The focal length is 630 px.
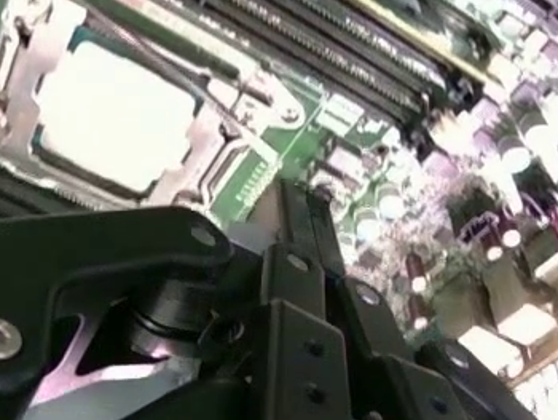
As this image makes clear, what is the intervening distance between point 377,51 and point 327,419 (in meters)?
0.132

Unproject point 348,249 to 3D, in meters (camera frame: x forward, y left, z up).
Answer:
(0.228, -0.025, -0.015)

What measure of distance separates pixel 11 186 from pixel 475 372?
0.568 feet

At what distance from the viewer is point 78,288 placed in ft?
0.287

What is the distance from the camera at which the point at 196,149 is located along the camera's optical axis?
0.672 ft

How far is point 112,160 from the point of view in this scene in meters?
0.206

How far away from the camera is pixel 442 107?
0.190m

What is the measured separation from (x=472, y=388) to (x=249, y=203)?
12.8 cm

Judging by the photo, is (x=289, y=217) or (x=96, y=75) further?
(x=96, y=75)

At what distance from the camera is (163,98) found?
0.192m

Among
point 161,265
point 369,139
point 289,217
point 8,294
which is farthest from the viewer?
point 369,139

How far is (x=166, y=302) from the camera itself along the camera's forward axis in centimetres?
10.6

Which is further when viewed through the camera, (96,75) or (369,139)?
(369,139)

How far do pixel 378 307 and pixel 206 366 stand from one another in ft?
0.121

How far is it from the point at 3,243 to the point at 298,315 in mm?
44

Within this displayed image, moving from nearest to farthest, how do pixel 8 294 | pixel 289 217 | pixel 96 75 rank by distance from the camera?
pixel 8 294
pixel 289 217
pixel 96 75

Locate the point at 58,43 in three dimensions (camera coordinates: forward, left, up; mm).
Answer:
(182, 64, 48)

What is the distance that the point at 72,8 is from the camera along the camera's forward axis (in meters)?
0.176

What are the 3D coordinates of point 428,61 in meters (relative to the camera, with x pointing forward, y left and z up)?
(0.187, -0.042, 0.042)

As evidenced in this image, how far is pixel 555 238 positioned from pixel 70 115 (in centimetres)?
16.4

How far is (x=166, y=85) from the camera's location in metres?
0.189

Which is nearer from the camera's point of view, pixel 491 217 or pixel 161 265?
pixel 161 265

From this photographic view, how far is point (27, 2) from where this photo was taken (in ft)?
0.577
